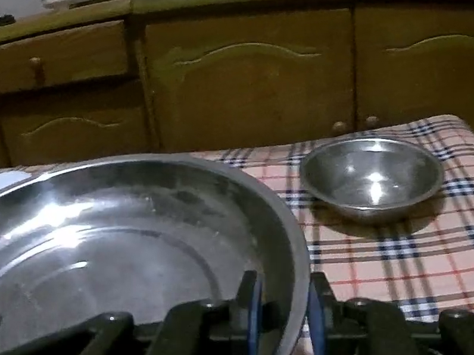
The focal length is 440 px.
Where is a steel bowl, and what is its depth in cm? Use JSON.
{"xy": [373, 179], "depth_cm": 55.7}
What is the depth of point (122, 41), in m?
0.741
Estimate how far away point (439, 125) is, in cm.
70.9
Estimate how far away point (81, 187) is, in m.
0.229
